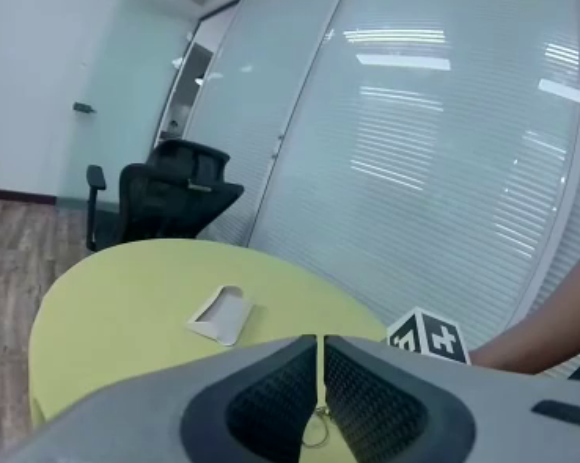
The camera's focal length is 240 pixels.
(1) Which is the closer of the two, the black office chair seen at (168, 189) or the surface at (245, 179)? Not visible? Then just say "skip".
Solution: The black office chair seen at (168, 189), I think.
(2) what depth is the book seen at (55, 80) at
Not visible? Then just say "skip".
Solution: skip
